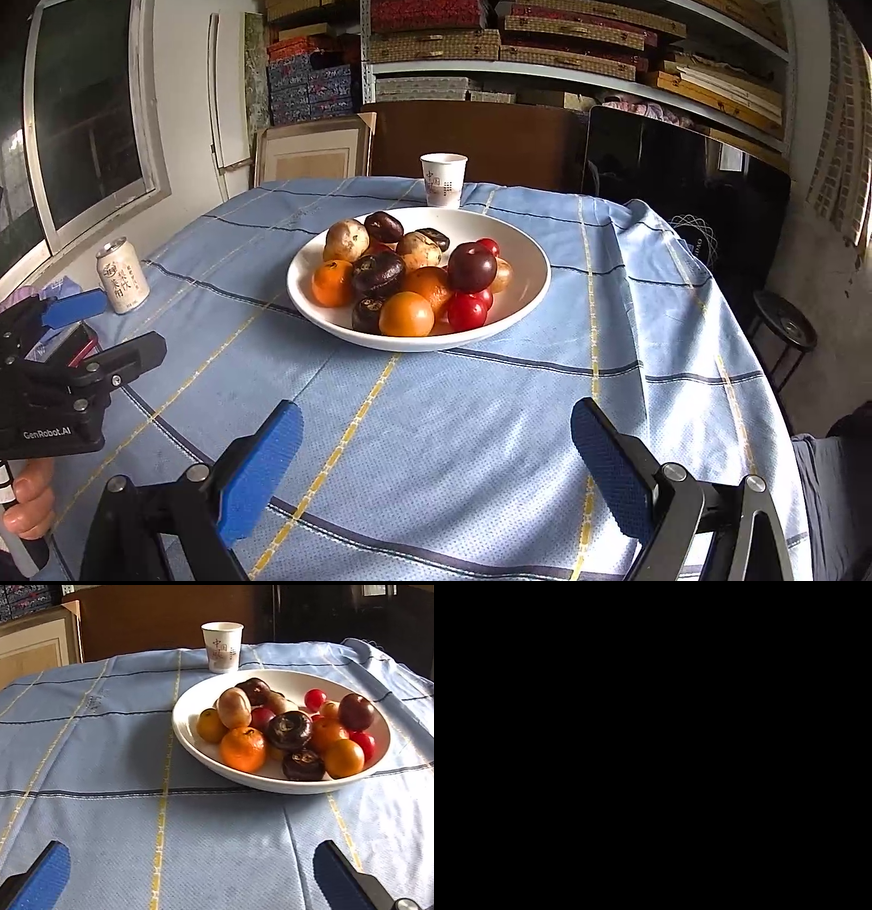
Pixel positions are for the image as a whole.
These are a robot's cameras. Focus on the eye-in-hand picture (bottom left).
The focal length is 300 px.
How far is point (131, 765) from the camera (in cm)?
32.1
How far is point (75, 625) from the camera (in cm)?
114.3
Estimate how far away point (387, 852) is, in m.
0.20
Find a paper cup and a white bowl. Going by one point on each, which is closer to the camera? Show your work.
Paper cup: at (221, 647), depth: about 48.2 cm
White bowl: at (380, 728), depth: about 29.6 cm
Compare the depths: 29.6 < 48.2
Answer: white bowl
